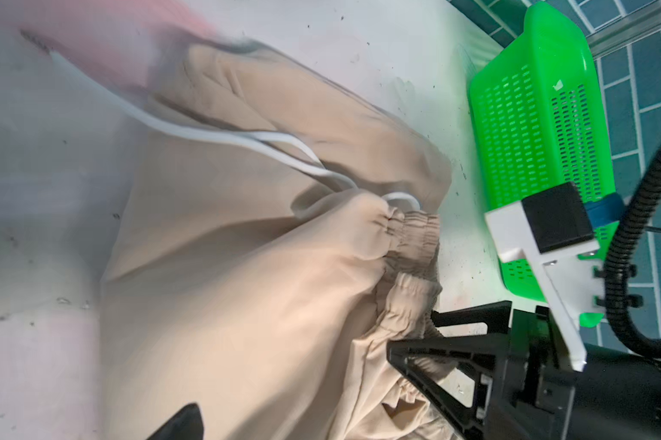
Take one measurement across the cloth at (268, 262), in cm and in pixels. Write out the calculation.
True span ≈ 20.0 cm
Opposite edges: (109, 262), (434, 262)
Span in pixels = 434 - 109 = 325 px
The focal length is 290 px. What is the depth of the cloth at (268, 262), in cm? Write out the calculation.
Depth = focal length · true span / span in pixels = 290 · 20.0 / 325 = 17.8 cm
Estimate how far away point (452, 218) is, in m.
0.372
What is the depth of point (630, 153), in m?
0.519
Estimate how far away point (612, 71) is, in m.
0.534
